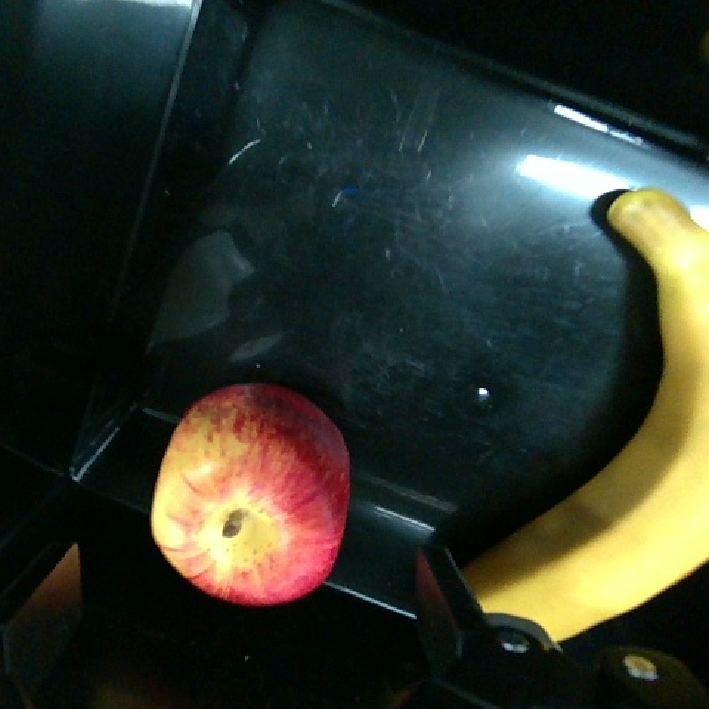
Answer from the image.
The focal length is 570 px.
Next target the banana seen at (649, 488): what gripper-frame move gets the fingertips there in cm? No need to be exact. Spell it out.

Fourteen centimetres right; two centimetres up; three centimetres forward

